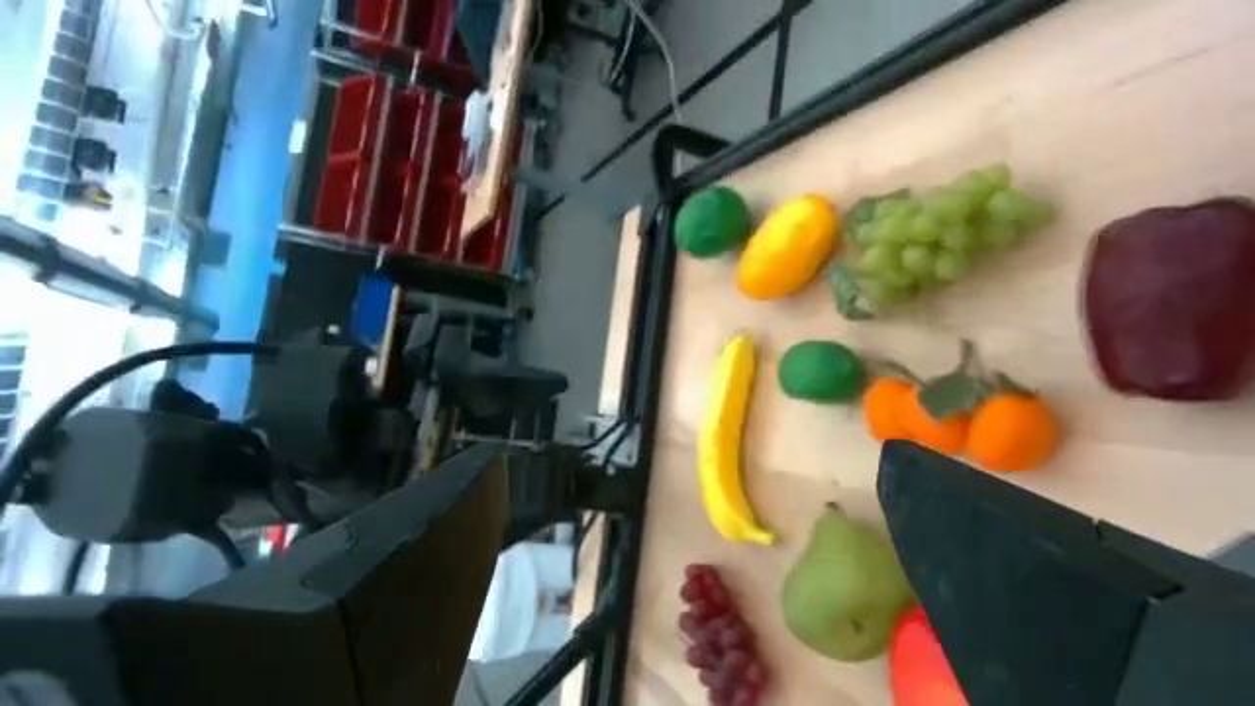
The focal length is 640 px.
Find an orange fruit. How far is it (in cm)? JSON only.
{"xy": [1012, 434], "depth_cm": 31.7}
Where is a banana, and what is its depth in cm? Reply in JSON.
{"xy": [730, 512], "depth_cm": 54.5}
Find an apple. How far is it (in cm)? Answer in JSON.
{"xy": [922, 675], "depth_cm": 31.8}
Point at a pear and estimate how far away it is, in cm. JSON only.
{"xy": [848, 597], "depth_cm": 36.8}
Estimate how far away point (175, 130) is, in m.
4.005
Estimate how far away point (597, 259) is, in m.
3.472
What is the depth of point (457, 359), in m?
0.359
